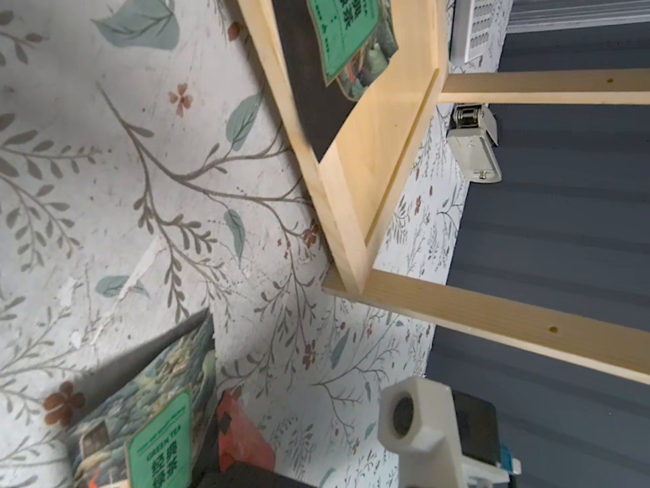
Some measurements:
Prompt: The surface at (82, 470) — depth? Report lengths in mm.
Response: about 133 millimetres

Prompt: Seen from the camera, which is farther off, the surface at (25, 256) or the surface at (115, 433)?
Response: the surface at (115, 433)

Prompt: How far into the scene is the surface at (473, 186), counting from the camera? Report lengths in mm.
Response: about 716 millimetres

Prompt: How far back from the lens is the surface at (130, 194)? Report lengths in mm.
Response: about 137 millimetres

